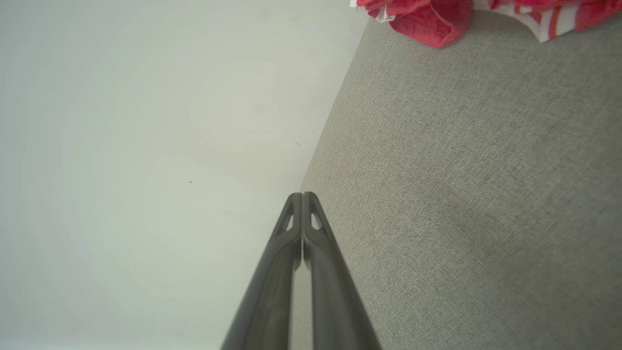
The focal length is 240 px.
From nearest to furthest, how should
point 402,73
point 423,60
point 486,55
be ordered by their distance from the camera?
point 486,55, point 423,60, point 402,73

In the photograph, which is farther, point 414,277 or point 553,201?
point 414,277

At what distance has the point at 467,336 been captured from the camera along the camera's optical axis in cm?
13.8

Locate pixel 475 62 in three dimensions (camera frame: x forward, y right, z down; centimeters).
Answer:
(17.0, 12.0, -9.6)

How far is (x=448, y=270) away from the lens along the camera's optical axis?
156mm

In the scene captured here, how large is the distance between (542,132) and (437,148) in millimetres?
67

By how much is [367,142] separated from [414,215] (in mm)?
126

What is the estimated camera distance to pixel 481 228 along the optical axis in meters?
0.14

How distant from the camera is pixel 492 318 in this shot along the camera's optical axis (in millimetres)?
128

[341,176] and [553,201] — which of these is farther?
[341,176]

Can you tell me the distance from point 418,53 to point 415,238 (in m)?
0.18

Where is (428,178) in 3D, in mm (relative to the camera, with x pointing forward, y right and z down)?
(187, 92, -12)

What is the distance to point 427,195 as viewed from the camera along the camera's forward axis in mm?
183

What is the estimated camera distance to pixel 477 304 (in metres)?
0.14

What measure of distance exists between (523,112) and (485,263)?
90 millimetres

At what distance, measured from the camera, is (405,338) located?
17.4 centimetres

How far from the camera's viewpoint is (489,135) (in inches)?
5.86

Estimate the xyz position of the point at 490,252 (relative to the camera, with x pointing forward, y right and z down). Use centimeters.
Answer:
(13.6, 10.4, 3.4)

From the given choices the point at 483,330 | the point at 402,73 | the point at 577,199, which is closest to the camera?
the point at 577,199

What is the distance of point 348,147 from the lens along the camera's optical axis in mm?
333

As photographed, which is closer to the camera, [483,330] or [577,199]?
[577,199]

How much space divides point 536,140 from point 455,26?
0.337ft

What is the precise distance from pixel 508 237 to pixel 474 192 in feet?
0.11
